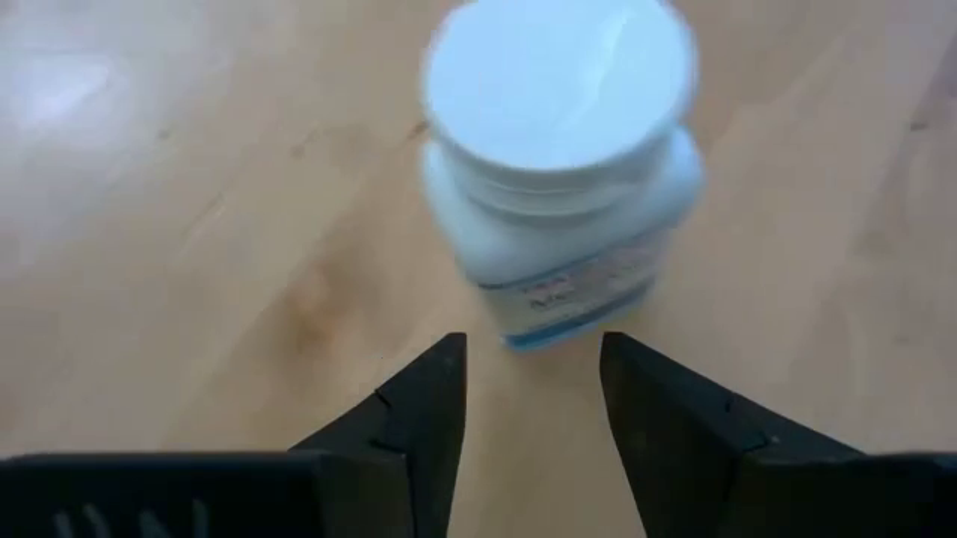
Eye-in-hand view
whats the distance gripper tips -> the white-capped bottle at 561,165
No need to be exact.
~5 cm

